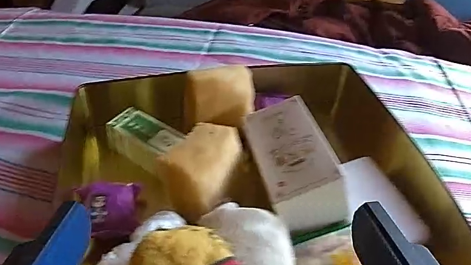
The true length of the yellow sponge seen at (196,168), not its pixel size, is 0.067 metres.
The range from the camera to the brown garment seen at (415,25) is 0.776 metres.
For the yellow sponge seen at (196,168), the width is 0.046 metres.
In reality, the small carton seen at (294,157) is 0.053 metres wide.
